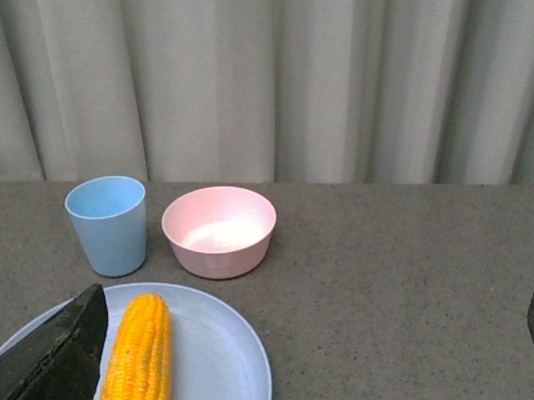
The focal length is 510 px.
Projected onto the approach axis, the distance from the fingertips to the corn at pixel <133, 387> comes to 15.7 cm.
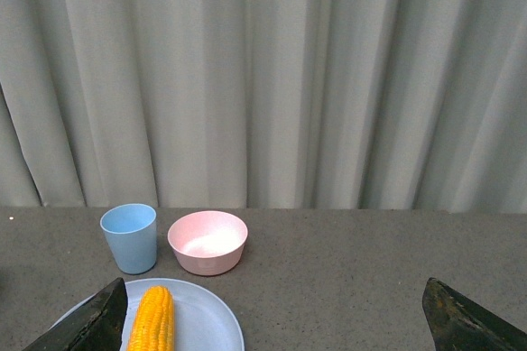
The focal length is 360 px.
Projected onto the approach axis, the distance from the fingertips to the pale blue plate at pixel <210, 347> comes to 19.4 cm.
